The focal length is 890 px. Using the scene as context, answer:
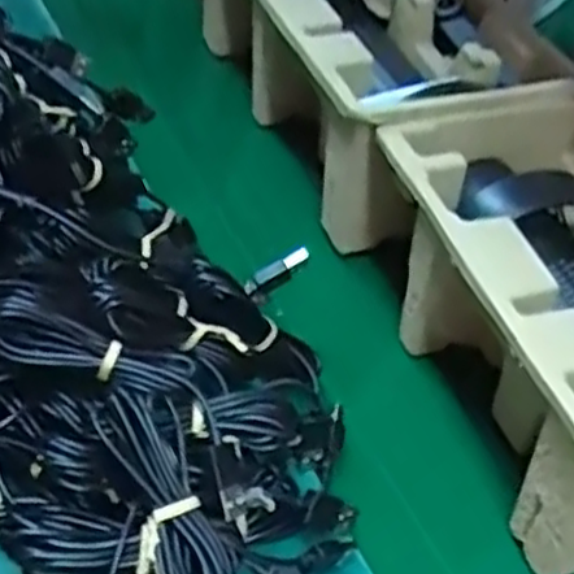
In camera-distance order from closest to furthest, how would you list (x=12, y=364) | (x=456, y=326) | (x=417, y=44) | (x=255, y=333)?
(x=12, y=364) < (x=255, y=333) < (x=456, y=326) < (x=417, y=44)

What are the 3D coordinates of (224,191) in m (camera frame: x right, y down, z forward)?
(-0.047, -0.072, 0.667)

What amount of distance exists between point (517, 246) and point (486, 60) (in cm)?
15.9

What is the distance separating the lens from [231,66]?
0.671m

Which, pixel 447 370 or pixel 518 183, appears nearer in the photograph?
pixel 518 183

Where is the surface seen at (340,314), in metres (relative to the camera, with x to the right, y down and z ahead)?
(0.031, 0.016, 0.516)

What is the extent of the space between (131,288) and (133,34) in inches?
17.67

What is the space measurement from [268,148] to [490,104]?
200 mm

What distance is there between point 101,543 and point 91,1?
617 millimetres

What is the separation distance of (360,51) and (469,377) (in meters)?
0.190

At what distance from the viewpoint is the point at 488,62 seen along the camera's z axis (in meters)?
0.511

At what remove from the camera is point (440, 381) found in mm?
497

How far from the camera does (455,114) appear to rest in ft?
1.523

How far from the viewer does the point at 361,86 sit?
1.668ft

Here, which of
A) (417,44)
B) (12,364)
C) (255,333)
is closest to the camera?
(12,364)

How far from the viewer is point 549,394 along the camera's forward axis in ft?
1.130

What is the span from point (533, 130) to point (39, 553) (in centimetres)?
33.2

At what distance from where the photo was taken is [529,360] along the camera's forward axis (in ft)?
1.163

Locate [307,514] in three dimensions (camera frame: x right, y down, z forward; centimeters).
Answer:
(0.9, 9.8, 37.7)

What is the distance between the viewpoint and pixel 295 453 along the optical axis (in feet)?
1.358

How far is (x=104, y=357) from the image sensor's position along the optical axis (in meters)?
0.361

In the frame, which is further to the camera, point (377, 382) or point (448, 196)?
point (377, 382)

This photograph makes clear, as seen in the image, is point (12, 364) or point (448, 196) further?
point (448, 196)
